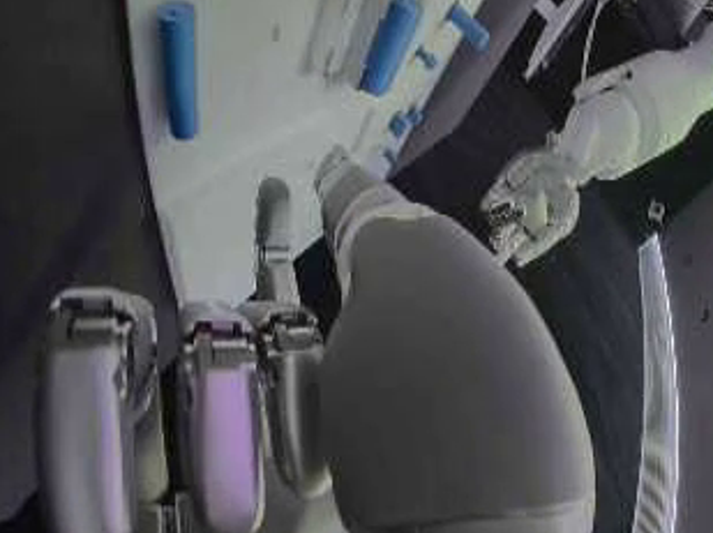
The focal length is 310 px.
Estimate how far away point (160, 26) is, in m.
0.089
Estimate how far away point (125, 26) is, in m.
0.087
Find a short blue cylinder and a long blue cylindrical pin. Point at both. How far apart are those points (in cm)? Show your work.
Short blue cylinder: at (474, 31), depth: about 24.2 cm
Long blue cylindrical pin: at (178, 17), depth: about 9.0 cm
Difference across the image: about 21.5 cm
Depth difference = 24.2 - 9.0 = 15.2 cm
Total distance = sqrt(difference across the image^2 + depth difference^2) = sqrt(21.5^2 + 15.2^2) = 26.3 cm
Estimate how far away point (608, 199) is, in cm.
196.7
